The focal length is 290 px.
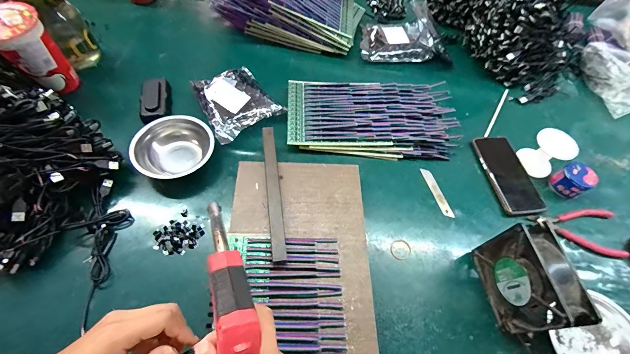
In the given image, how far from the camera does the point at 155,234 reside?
1.424 feet

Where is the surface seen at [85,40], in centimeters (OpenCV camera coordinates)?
(-44.0, -26.1, 55.7)

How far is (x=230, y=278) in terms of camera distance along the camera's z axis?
0.230 meters

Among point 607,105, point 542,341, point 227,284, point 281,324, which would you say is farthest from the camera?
point 607,105

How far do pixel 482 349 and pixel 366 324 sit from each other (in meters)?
0.171

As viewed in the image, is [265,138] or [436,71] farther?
[436,71]

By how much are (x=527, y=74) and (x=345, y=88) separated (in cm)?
42.4

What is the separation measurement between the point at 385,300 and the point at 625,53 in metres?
0.865

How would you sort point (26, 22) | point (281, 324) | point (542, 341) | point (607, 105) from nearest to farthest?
point (281, 324)
point (542, 341)
point (26, 22)
point (607, 105)

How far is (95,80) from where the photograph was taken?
59.7cm

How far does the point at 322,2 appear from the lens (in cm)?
66.4

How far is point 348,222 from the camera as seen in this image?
0.445 m

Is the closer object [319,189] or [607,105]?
[319,189]

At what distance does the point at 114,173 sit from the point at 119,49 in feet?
1.172

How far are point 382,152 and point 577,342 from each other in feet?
1.272

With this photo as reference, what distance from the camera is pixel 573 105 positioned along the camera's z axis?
0.664m

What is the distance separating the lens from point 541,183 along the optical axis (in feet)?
1.841

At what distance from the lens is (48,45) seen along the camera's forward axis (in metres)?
0.485

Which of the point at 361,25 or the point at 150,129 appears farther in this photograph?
the point at 361,25

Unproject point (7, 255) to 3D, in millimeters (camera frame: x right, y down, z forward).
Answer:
(-392, 100, 370)

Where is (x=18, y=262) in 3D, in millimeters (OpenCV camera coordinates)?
(-384, 110, 376)

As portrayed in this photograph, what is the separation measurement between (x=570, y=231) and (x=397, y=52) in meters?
0.498

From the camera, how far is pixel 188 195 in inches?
19.12
